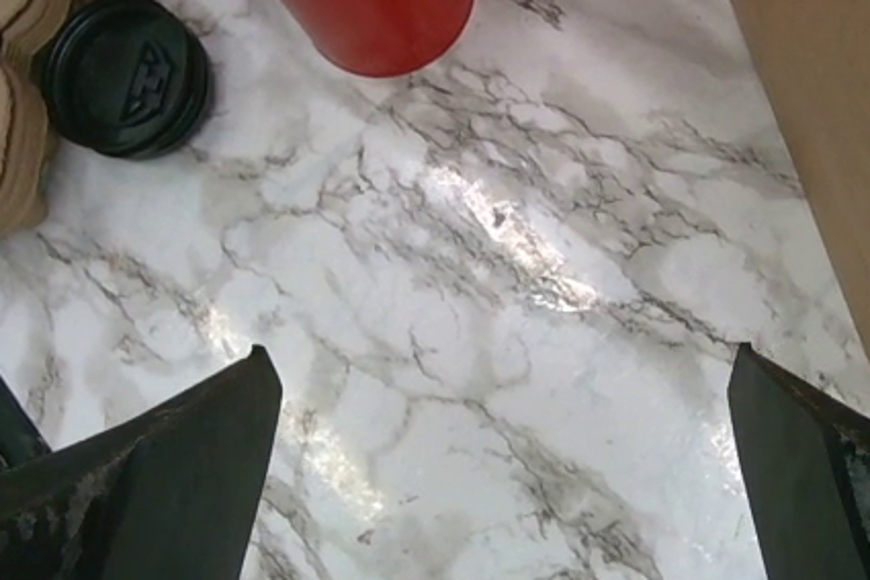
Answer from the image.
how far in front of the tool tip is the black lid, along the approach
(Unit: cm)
Only counting the approach direction, the black lid is forward of the fingertip plane by 30.5 cm.
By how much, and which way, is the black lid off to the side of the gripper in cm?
Seen from the wrist camera, the black lid is offset from the fingertips by 22.8 cm to the left.
